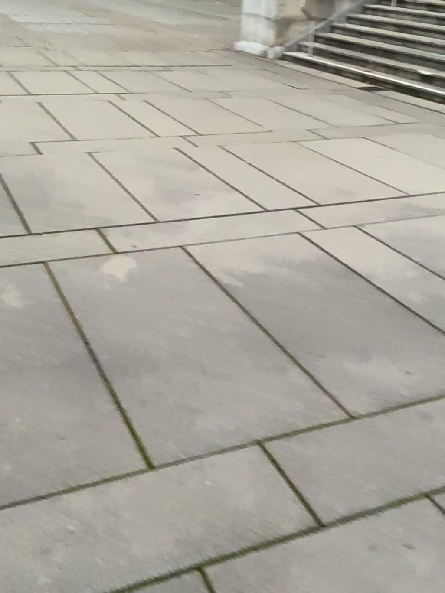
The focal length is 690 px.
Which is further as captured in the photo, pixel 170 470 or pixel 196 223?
pixel 196 223

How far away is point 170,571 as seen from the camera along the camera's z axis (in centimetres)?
177

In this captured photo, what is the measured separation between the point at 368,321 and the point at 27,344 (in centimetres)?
147

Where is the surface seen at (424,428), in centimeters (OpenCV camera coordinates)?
(69, 46, 238)

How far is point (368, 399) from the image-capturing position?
253 cm

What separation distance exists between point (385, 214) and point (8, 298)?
2.45 meters

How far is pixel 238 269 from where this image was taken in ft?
11.6

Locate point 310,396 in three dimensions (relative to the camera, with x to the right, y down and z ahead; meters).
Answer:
(0.32, 0.37, 2.53)

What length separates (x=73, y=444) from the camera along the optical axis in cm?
221

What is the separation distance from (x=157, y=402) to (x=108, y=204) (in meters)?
2.14

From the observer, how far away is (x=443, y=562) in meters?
1.84

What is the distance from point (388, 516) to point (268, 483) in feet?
1.18

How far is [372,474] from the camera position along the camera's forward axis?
2149 mm

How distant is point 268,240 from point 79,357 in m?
1.56

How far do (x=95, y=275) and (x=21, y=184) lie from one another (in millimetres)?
1505

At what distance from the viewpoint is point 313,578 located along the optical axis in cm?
177

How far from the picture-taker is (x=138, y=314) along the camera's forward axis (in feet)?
9.95

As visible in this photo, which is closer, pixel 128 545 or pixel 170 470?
pixel 128 545

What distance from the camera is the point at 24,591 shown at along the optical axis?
1.69m

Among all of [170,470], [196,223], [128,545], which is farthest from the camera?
[196,223]

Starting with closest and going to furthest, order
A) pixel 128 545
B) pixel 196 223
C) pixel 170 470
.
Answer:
1. pixel 128 545
2. pixel 170 470
3. pixel 196 223

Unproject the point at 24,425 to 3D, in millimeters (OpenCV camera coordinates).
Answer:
(-655, 426, 2286)
